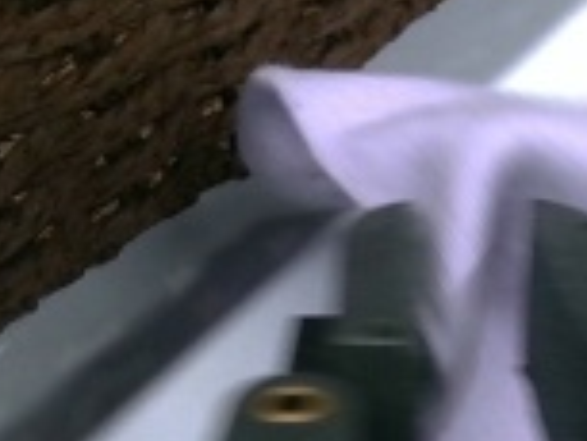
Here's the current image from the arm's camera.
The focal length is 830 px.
> Order the lilac sock @ (569, 178) and the surface at (251, 124) by distance to the camera: which is closest?
A: the lilac sock @ (569, 178)
B: the surface at (251, 124)
A
> At what distance from the camera does the surface at (316, 197) appear?
A: 9 cm
B: 46 cm
C: 27 cm
D: 16 cm
D
> How far back from the lens is the surface at (554, 393)?
A: 9 cm
B: 18 cm
C: 4 cm
D: 2 cm
A
> For the surface at (143, 113) and the surface at (397, 235), how much farther from the camera is the first?
4 cm
